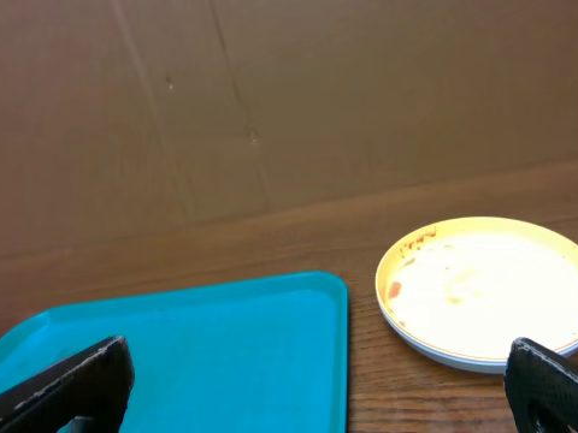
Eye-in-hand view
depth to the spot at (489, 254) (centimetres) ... 37.3
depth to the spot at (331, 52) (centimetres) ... 53.6
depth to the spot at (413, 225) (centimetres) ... 49.1
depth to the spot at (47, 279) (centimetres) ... 64.4
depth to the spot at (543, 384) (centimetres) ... 7.6
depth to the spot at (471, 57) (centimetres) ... 50.4
